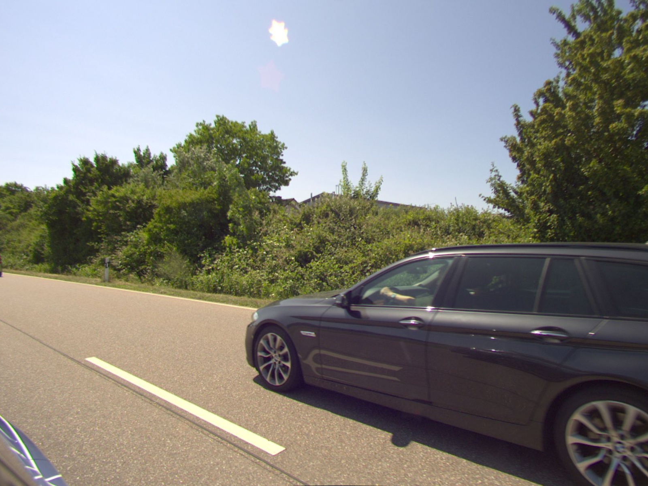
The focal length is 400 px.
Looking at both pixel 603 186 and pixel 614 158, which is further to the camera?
pixel 614 158

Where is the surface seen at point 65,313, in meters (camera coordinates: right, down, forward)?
(-5.99, 1.59, 9.63)

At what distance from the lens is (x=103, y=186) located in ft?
96.8

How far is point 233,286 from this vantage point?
583 inches

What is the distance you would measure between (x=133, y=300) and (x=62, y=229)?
22.9 meters

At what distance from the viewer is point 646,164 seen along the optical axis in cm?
807

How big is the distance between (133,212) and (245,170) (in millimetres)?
12130

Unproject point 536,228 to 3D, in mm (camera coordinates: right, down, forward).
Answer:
(5387, -367, 10035)

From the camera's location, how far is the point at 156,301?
39.0 feet

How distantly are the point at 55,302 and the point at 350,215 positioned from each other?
10.0m

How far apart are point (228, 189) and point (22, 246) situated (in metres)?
29.7

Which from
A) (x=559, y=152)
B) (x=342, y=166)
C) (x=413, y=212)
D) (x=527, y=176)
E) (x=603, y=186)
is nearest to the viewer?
(x=603, y=186)

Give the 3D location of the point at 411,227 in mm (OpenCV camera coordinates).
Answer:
(3134, -550, 14279)

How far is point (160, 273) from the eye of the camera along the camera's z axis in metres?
17.7

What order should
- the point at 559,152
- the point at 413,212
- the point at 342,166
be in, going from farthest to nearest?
the point at 342,166
the point at 413,212
the point at 559,152

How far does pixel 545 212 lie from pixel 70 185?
30.3 meters

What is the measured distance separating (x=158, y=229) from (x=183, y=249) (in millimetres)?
2766

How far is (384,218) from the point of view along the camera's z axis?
16.2 m

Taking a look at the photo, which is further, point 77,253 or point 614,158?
point 77,253

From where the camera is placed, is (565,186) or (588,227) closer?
(588,227)

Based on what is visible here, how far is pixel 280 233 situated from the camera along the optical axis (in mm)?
16566

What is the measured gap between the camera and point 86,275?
2382 centimetres

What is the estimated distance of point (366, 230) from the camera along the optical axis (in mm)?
14720
